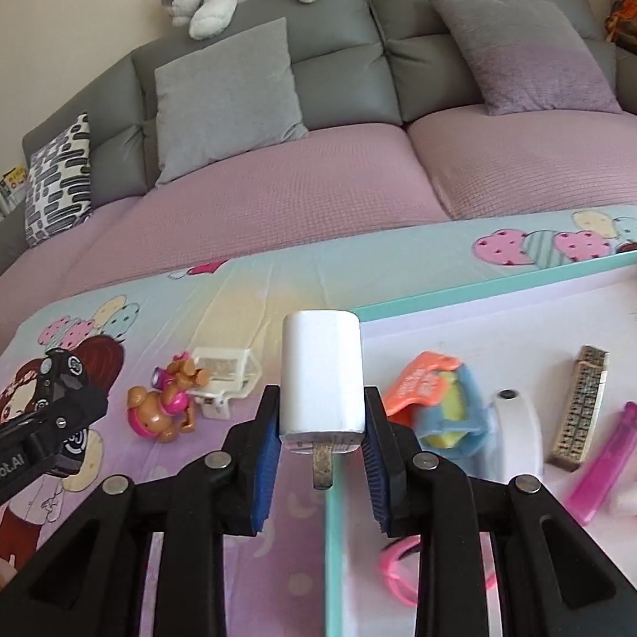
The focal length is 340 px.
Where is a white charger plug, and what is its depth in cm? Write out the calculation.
Position in the image: (321, 389)
Edge pixels: (280, 399), (363, 399)
Size in the image = 363 − 280 = 83 px
Actual size ≈ 2.5 cm
Depth = focal length × actual size ÷ size in the image = 340 × 2.5 ÷ 83 = 10.2 cm
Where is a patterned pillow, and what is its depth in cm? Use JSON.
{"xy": [58, 194], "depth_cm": 83.4}
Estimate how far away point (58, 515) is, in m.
0.194
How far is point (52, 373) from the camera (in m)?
0.138
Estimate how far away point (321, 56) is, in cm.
75.5
